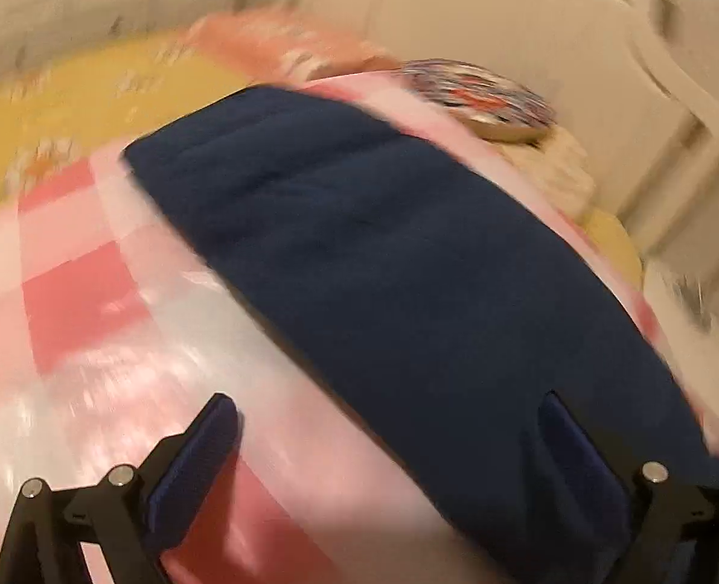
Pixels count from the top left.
> Tell me whether the spot at x=133, y=252 is closer to the camera than the spot at x=337, y=502.
No.
> Tell me whether the spot at x=689, y=242 is closer to the camera than the spot at x=183, y=450.
No.
> Tell me whether the spot at x=506, y=279 is closer to the camera than the spot at x=305, y=100.
Yes.
> Less than 12 cm from the camera: is that where the spot at x=511, y=207 is?
No.
